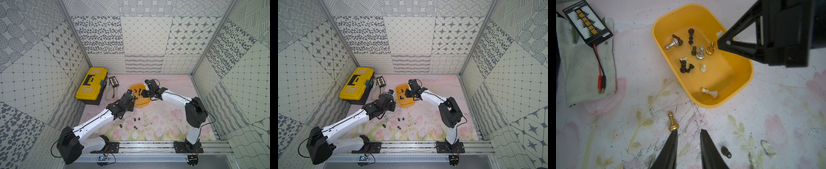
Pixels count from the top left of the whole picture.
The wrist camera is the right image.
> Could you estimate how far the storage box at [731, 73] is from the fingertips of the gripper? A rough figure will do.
The distance from the fingertips to the storage box at [731, 73] is 22 centimeters.
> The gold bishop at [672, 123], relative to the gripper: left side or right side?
Horizontally, the gold bishop at [672, 123] is offset from the gripper to the left.
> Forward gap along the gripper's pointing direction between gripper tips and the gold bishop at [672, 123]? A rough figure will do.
The fingertips would come level with the gold bishop at [672, 123] after a forward move of 9 centimeters.
